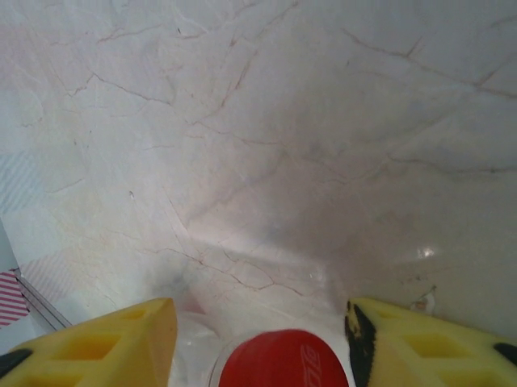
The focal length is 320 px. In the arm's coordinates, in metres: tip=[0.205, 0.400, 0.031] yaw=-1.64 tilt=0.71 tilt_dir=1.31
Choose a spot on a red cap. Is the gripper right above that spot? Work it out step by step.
Red cap: pixel (293, 358)
Where the gripper would land: (294, 285)
Gap right in the picture ≈ 0.012 m
Gap up in the picture ≈ -0.009 m
Picture right, in the arm's axes = (cos(yaw), sin(yaw)) = (cos(-1.64), sin(-1.64)) = (-0.069, -0.998)
Picture up, in the arm's axes = (-sin(yaw), cos(yaw)) = (0.998, -0.069)
Move = gap right × picture right + gap up × picture up = 0.012 × (-0.069, -0.998) + (-0.009) × (0.998, -0.069) = (-0.010, -0.011) m
Goal = tip + move = (0.205, 0.400) + (-0.010, -0.011) = (0.195, 0.389) m
Distance to move = √((-0.010)² + (-0.011)²) = 0.015 m
Lined up (within 0.02 m)? 0.015 < 0.02, so yes
